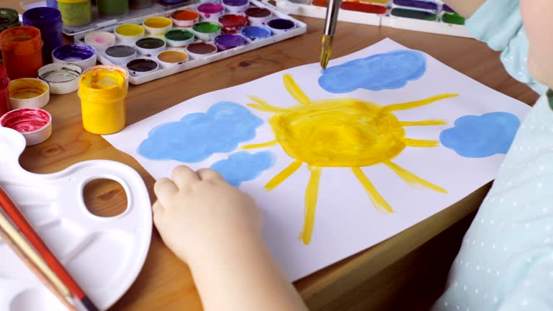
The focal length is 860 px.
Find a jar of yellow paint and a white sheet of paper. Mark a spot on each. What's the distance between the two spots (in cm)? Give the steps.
Jar of yellow paint: at (103, 101), depth ≈ 58.0 cm
White sheet of paper: at (340, 183), depth ≈ 56.9 cm
Difference across the image ≈ 16.7 cm
Depth difference = 58.0 − 56.9 = 1.1 cm
Straight-line distance = √(difference across the image² + depth difference²) = √(16.7² + 1.1²) = 16.7 cm
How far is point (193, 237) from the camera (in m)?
0.50
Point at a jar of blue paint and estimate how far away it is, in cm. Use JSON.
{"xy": [46, 28], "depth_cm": 64.7}
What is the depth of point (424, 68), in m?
0.70
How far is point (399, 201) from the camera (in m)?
0.56
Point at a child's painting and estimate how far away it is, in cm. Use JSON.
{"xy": [338, 146], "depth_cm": 60.0}
